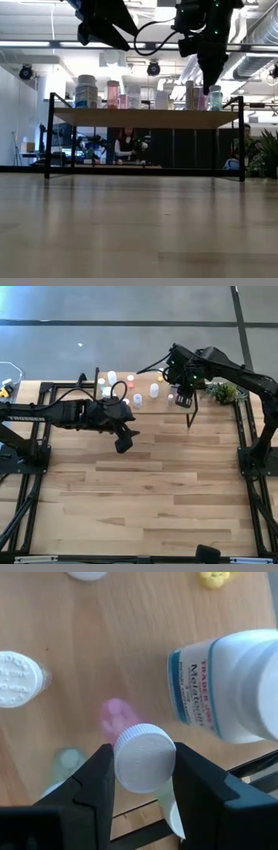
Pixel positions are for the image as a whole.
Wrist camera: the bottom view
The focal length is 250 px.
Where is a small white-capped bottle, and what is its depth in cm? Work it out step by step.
Position in the image: (144, 757)
Edges: (113, 750), (167, 734)
Apparent span = √((167 − 113)² + (750 − 734)²) = 56 px
Physical span ≈ 2.2 cm
Depth = focal length × physical span ÷ apparent span = 250 × 2.2 ÷ 56 = 9.8 cm
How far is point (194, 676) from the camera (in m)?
0.122
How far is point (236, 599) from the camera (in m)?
0.165
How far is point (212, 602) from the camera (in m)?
0.162
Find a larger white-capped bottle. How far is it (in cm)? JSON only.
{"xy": [254, 688], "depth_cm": 8.4}
